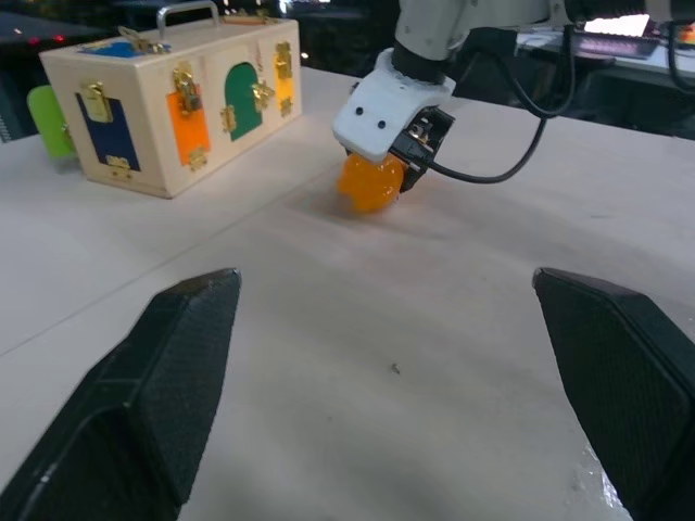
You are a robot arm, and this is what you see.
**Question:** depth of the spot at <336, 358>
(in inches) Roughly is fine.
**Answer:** Around 9 in.

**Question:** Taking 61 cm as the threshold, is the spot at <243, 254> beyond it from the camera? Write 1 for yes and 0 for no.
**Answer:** 0

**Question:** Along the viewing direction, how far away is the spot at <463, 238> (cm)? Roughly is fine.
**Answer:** Around 34 cm.

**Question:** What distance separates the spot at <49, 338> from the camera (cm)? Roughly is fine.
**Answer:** Around 25 cm.

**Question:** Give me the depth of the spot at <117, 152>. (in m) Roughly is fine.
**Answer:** Around 0.38 m.

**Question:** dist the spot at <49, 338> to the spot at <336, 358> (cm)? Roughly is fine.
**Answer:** Around 17 cm.

